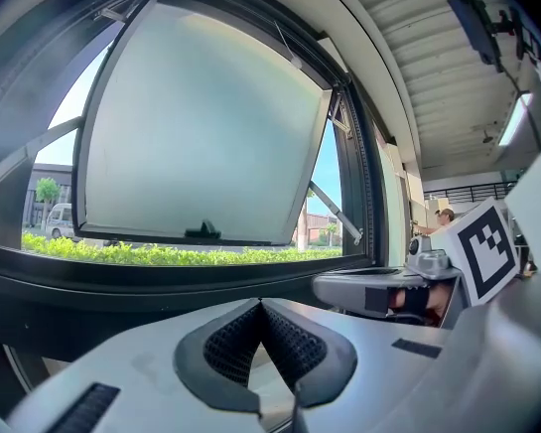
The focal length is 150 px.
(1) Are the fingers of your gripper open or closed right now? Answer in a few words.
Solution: Closed, tips together
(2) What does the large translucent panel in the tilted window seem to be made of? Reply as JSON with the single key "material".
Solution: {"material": "frosted glass"}
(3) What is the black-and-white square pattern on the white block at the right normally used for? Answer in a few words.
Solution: Visual tracking by a camera
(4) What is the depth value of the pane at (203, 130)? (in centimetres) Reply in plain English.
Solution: Close to 38.9 cm.
